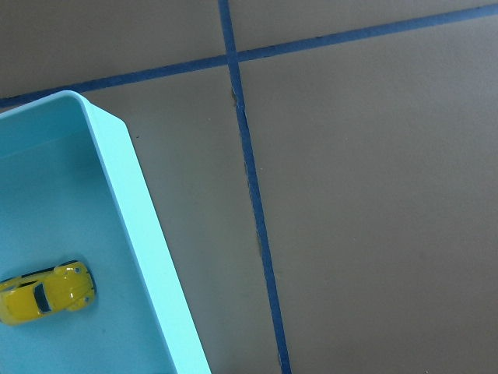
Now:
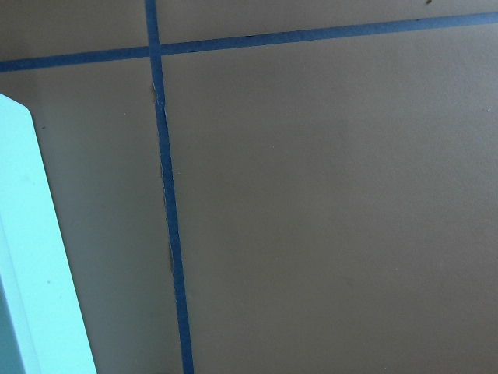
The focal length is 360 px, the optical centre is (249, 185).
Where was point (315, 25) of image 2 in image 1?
[381, 21]
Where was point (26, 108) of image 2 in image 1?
[122, 120]
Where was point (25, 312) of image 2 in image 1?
[160, 301]
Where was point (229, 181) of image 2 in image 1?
[308, 173]
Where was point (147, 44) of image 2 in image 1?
[225, 52]
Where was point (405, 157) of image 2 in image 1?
[470, 139]
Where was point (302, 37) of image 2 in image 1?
[369, 34]
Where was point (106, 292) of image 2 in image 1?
[205, 278]
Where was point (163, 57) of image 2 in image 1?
[240, 63]
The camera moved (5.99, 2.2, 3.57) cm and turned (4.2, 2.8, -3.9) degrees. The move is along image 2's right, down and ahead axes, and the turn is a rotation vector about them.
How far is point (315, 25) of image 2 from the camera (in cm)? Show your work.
Match in image 1: (381, 21)
Lens distortion: small
With the camera's turn undone = (381, 21) rotated by (-4.2, -2.8, 3.9) degrees = (367, 63)
Shift in x = 367 - 315 = 52 px
Pixels from centre = 367 - 249 = 118 px
Depth = (focal length * move right - pixels from centre * move ahead) / shift = (360 * 5.99 - 118 * 3.57) / 52 = (2156.4 - 421.26) / 52 = 1735.14 / 52 = 33.4 cm
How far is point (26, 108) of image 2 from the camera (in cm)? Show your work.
Match in image 1: (122, 120)
Lens distortion: small
With the camera's turn undone = (122, 120) rotated by (-4.2, -2.8, 3.9) degrees = (107, 137)
Shift in x = 107 - 26 = 81 px
Pixels from centre = 107 - 249 = -142 px
Depth = (focal length * move right - pixels from centre * move ahead) / shift = (360 * 5.99 - (-142) * 3.57) / 81 = (2156.4 - (-506.94)) / 81 = 2663.34 / 81 = 32.9 cm
